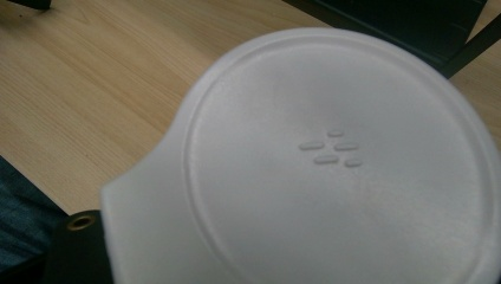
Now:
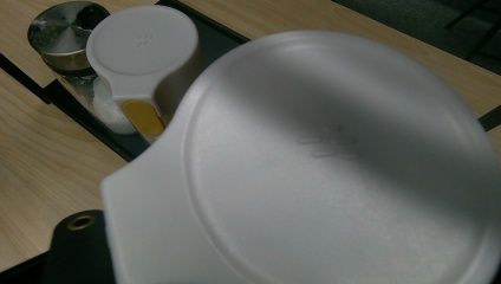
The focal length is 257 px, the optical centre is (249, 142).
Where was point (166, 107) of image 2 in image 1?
out of view
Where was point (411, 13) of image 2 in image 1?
out of view
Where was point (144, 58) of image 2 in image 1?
out of view
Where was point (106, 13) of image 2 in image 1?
out of view
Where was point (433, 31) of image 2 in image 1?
out of view
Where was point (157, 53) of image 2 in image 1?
out of view
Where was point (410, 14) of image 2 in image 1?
out of view
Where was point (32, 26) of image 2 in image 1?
out of view
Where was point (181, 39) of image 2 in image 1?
out of view
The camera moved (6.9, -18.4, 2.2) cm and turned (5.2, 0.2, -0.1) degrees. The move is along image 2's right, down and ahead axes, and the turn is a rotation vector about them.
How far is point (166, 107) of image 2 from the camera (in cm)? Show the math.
Match in image 1: out of view, so can't triangulate
Depth by eye ~ 13.7 cm
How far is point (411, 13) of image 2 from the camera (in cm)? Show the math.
Match in image 1: out of view, so can't triangulate
Depth by eye ~ 130.7 cm
